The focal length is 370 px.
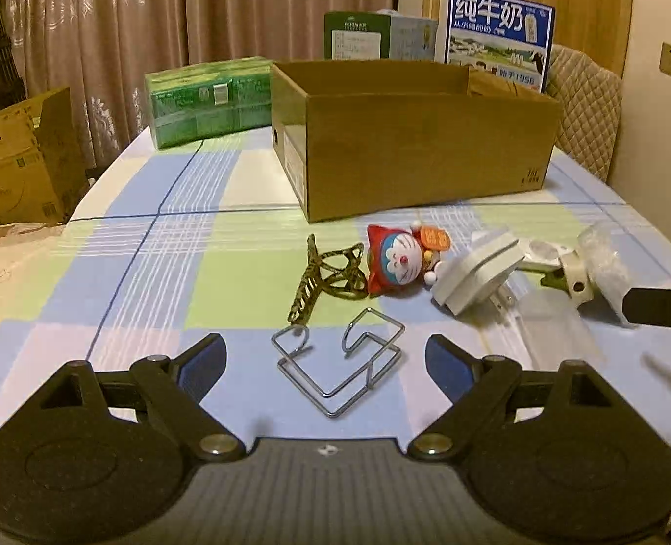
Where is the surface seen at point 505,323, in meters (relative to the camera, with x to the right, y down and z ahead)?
(0.134, 0.042, 0.265)

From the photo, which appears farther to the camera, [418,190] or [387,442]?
[418,190]

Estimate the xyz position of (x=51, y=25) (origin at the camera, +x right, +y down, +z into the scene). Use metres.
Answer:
(-1.308, -1.111, 0.988)

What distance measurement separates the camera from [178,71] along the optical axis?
1.899 feet

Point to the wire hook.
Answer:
(340, 367)

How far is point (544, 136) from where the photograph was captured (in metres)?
0.391

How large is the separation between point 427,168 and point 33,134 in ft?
3.551

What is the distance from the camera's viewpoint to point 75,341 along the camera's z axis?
0.230 metres

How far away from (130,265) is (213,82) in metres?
0.347

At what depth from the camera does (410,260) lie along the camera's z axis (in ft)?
0.881

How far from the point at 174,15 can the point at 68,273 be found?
141.1 centimetres

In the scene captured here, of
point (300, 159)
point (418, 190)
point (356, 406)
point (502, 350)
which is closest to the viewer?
point (356, 406)

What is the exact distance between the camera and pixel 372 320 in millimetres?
269

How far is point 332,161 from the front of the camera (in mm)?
329

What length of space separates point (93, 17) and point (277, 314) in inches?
66.80

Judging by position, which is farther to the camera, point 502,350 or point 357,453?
point 502,350

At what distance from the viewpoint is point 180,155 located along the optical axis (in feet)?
1.645

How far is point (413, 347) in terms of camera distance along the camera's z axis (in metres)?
0.248
